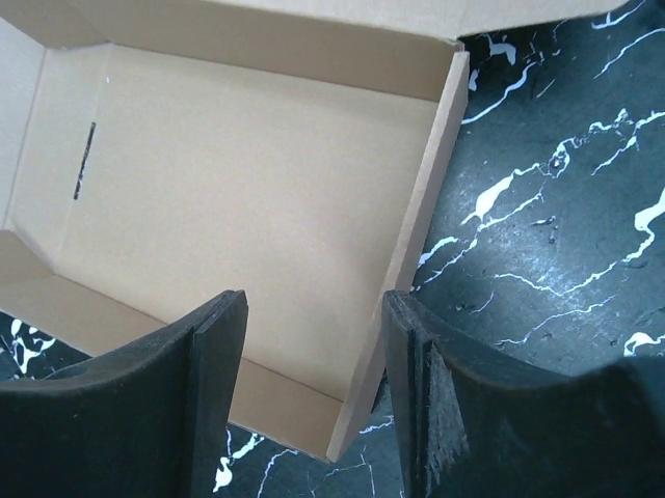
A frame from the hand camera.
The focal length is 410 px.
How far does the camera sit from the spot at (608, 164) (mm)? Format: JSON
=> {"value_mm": 198}
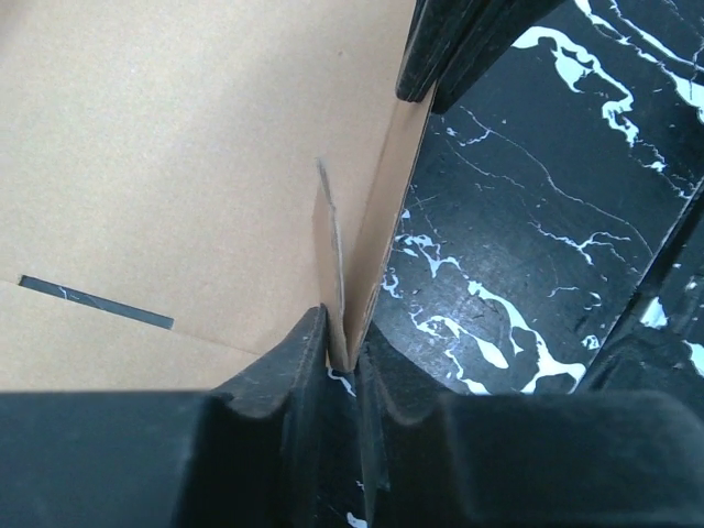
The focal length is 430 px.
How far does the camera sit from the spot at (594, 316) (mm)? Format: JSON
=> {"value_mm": 177}
